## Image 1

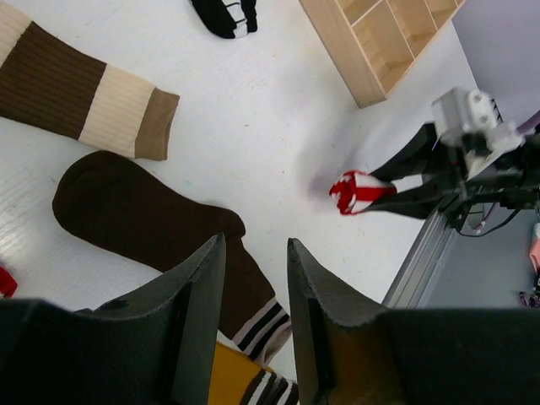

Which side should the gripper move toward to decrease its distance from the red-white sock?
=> right
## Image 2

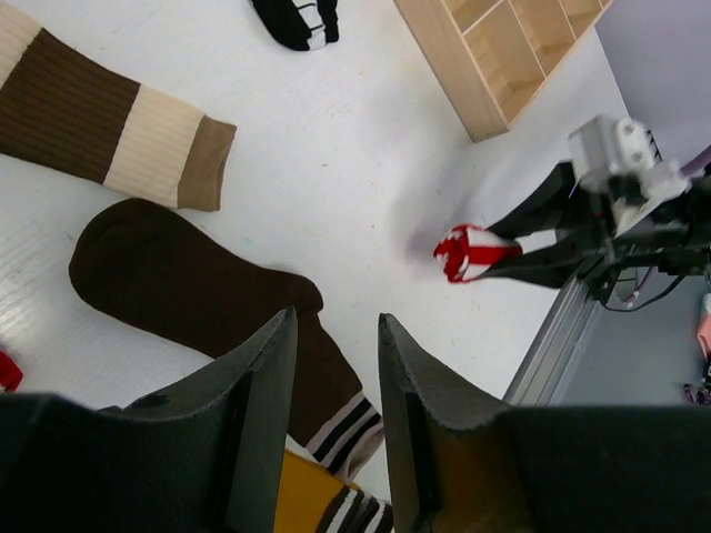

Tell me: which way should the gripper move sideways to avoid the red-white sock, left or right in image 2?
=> left
